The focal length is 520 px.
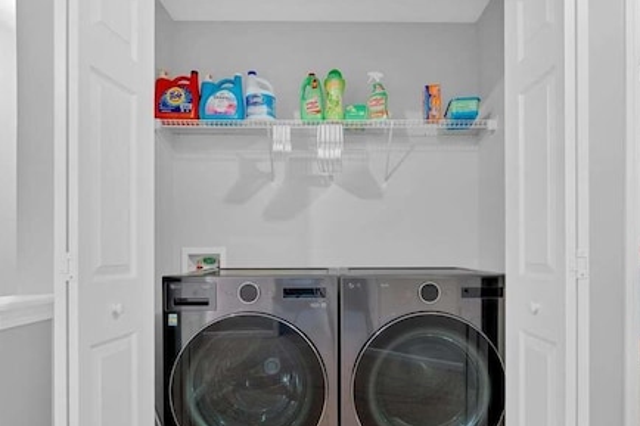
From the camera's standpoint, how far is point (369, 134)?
8.72ft

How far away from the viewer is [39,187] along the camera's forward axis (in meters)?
1.64

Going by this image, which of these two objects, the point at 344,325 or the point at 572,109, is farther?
the point at 344,325

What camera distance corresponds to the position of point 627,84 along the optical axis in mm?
1748

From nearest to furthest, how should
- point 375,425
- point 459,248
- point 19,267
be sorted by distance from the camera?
1. point 19,267
2. point 375,425
3. point 459,248

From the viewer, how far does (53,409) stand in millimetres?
1457

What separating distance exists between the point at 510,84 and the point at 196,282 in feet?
4.39

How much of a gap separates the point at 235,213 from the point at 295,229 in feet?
1.04

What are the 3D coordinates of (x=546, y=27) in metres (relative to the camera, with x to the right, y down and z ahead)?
(0.66, -0.54, 1.55)

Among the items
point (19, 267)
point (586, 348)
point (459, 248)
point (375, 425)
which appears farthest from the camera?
point (459, 248)

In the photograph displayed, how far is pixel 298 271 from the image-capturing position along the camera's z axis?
2.38m

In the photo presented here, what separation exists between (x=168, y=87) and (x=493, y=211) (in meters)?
1.58

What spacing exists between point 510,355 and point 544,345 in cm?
27

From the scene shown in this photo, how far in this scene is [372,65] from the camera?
8.89 feet

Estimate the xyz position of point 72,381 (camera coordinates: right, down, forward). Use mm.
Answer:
(-641, 439, 1362)

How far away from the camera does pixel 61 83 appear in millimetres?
1401

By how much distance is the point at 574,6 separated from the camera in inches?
55.5

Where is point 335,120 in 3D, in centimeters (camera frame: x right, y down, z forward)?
(7, -42, 241)

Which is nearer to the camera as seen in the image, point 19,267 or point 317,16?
point 19,267

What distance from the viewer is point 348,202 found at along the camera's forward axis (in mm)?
2670

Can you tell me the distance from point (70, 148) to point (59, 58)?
227 millimetres

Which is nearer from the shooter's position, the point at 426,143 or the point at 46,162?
the point at 46,162

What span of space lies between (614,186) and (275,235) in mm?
1544
